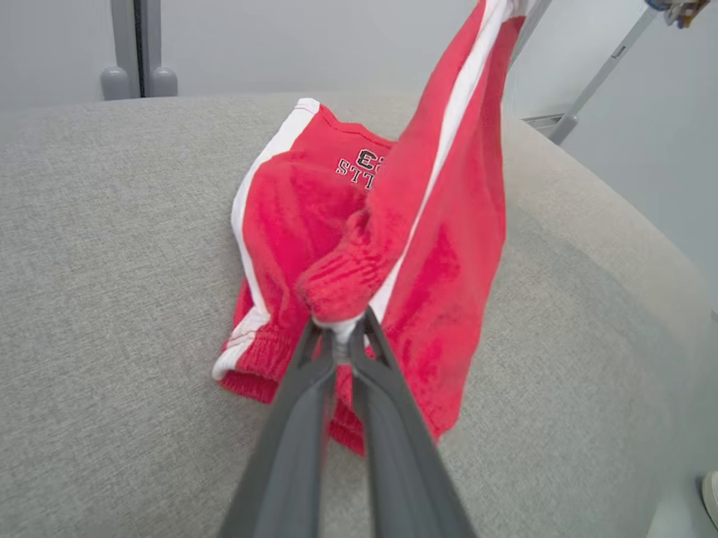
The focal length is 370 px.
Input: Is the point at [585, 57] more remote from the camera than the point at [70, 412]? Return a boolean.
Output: true
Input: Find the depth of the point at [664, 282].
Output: 41.6 cm
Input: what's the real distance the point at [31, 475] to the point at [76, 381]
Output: 3.6 cm
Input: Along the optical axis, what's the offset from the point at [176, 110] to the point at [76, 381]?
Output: -16.7 cm
